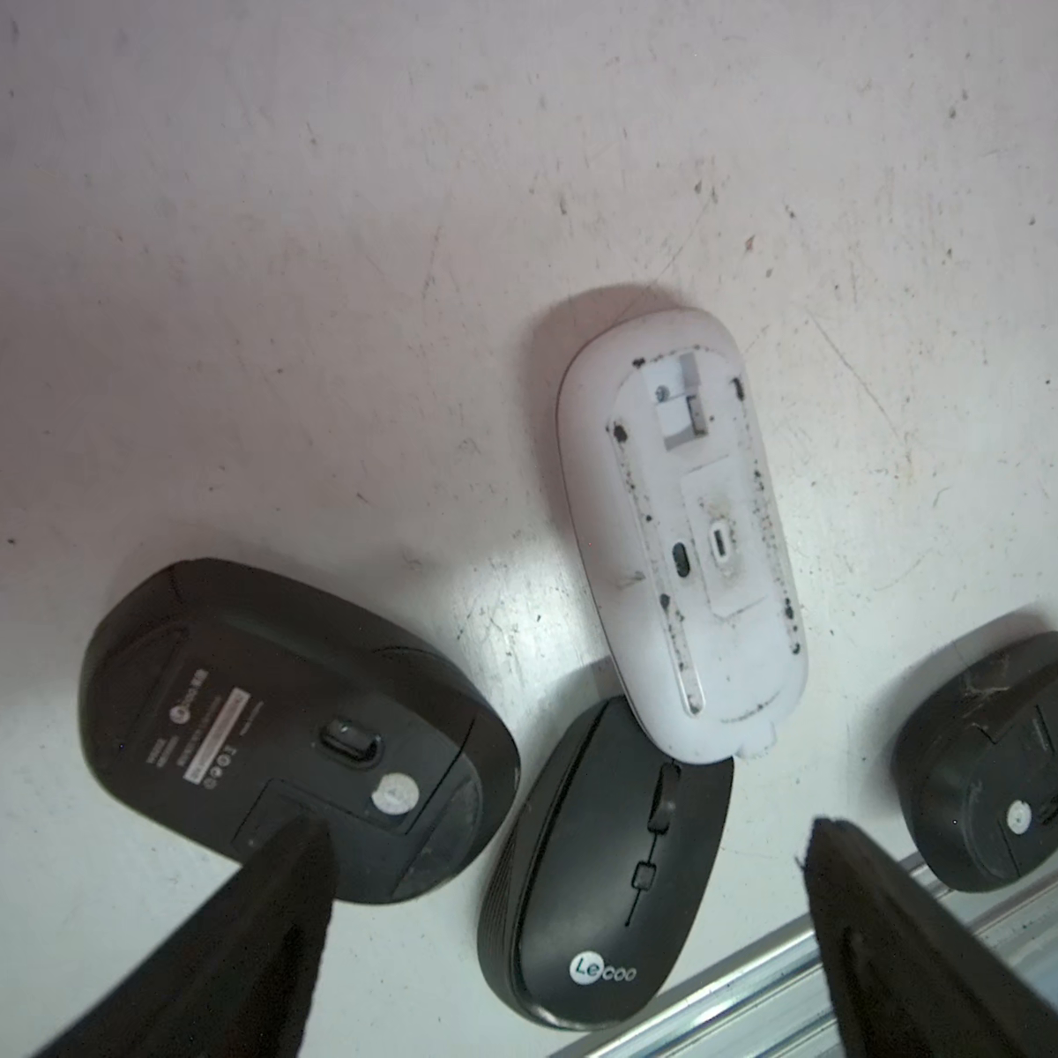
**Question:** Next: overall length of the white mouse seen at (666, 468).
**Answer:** ~0.110 m

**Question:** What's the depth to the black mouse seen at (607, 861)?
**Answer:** ~0.167 m

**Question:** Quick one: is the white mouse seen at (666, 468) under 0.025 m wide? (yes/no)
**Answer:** No

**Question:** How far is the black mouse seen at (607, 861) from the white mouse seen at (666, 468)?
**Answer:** ~0.106 m

